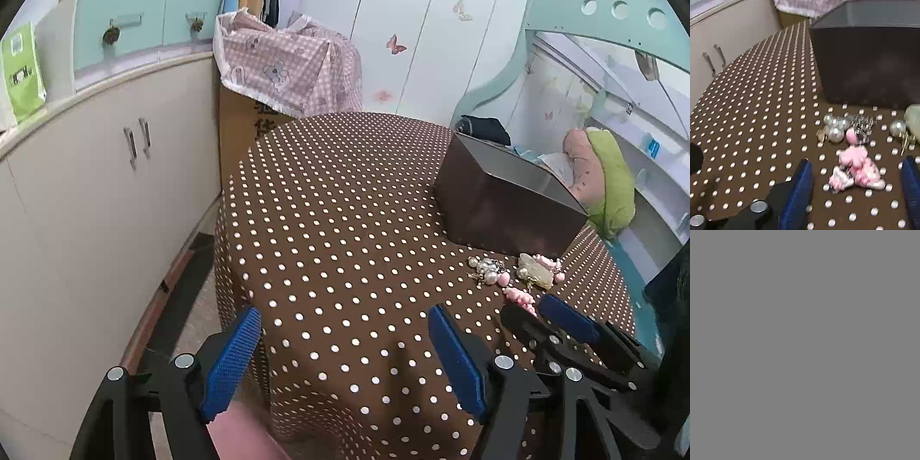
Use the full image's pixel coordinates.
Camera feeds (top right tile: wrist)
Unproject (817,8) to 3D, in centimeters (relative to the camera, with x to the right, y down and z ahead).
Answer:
(4.0, -49.4, 93.5)

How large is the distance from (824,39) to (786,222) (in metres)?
0.122

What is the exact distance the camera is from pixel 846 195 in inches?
4.66

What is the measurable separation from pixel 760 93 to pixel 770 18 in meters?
0.985

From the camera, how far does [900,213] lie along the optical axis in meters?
0.099

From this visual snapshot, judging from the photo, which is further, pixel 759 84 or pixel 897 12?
pixel 759 84

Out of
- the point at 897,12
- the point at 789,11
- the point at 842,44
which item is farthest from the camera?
the point at 789,11

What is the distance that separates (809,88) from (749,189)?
11.7 centimetres

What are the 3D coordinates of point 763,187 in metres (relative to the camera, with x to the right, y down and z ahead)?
(-0.029, 0.047, 0.140)

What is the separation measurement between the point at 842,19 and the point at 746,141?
14.6 cm

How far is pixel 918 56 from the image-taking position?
0.124m

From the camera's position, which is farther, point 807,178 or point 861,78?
point 861,78

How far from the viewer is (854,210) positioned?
0.359ft

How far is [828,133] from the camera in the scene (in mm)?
153

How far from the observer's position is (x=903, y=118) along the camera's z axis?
15.2 centimetres

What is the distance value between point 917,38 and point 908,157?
0.074 m

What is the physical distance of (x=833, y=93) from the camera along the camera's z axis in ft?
0.591

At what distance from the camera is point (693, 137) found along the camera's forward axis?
207 millimetres

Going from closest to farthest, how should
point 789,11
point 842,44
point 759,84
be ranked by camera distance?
point 842,44 → point 759,84 → point 789,11

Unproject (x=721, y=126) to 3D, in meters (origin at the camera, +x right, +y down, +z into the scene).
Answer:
(-0.084, 0.011, 0.208)

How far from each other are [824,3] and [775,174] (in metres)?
0.940

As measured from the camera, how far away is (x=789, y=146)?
16.2 cm

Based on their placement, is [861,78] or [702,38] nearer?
[861,78]
